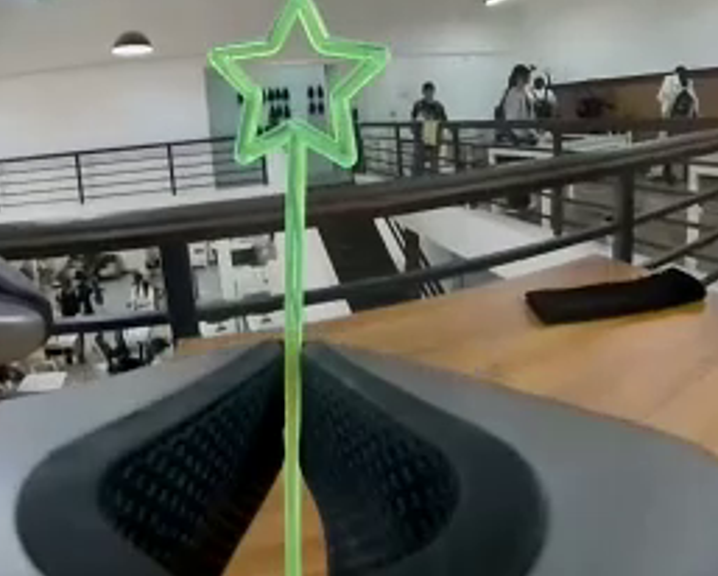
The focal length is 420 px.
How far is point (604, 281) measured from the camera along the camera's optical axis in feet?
2.943

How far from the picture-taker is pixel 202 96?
5.522 metres

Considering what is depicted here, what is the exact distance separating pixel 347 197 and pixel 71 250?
59.0cm

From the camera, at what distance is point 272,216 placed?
2.775ft

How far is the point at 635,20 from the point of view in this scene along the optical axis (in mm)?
4199

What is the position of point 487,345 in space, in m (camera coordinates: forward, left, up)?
(0.726, -0.211, -0.099)

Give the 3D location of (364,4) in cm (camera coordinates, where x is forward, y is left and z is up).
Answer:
(490.0, -17.5, 381.5)

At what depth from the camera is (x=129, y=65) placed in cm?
496.1

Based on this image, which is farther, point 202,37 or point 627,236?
point 202,37

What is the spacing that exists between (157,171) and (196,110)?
3.848 feet

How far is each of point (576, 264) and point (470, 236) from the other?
2.867m

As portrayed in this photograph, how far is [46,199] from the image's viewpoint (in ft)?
18.006

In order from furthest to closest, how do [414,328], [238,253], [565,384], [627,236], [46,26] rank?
1. [238,253]
2. [46,26]
3. [627,236]
4. [414,328]
5. [565,384]

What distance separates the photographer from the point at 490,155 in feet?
12.750

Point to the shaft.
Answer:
[289, 390]

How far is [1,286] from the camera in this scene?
158 mm

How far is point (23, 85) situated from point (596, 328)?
7.120 metres

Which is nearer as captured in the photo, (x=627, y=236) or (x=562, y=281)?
(x=562, y=281)
